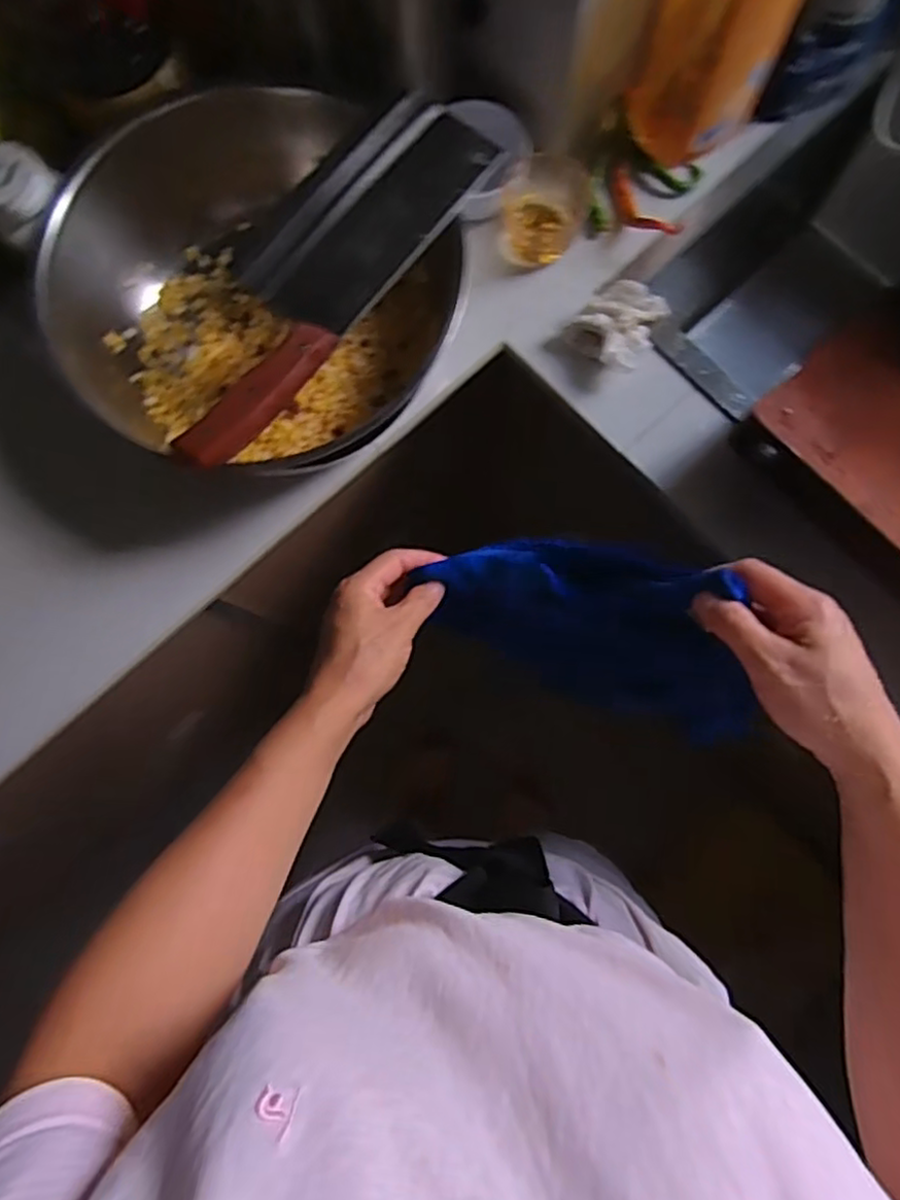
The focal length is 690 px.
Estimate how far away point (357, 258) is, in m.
0.461
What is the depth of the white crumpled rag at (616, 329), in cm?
55.9
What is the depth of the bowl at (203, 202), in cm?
53.7
